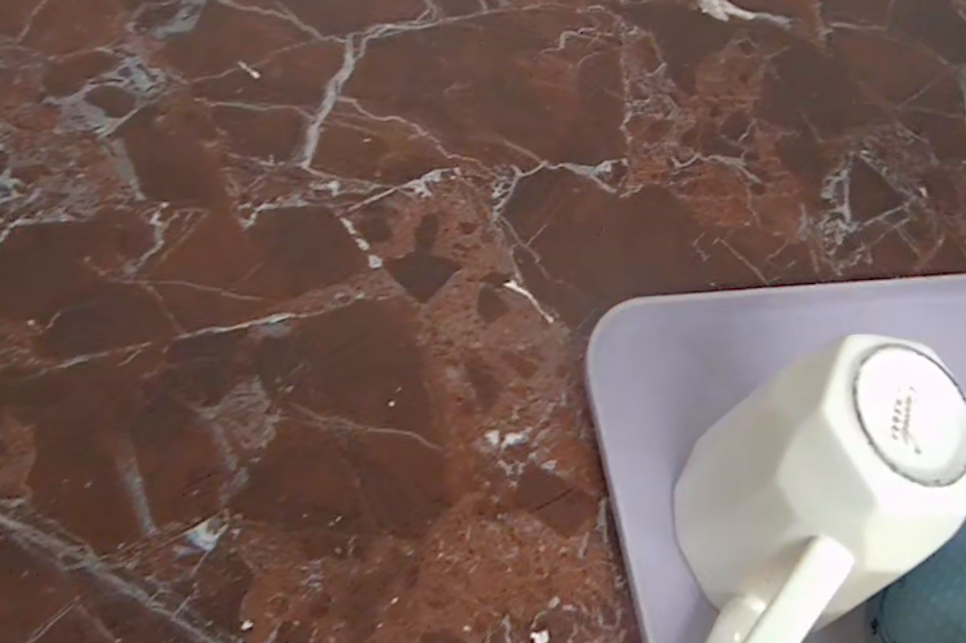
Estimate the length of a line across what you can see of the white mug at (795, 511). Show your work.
Physical size ≈ 12.2 cm
Edge pixels: (702, 587), (953, 382)
Apparent size = √((953 - 702)² + (587 - 382)²) = 324 px
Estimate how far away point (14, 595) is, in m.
0.287
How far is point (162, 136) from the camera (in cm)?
39.3
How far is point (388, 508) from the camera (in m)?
0.339
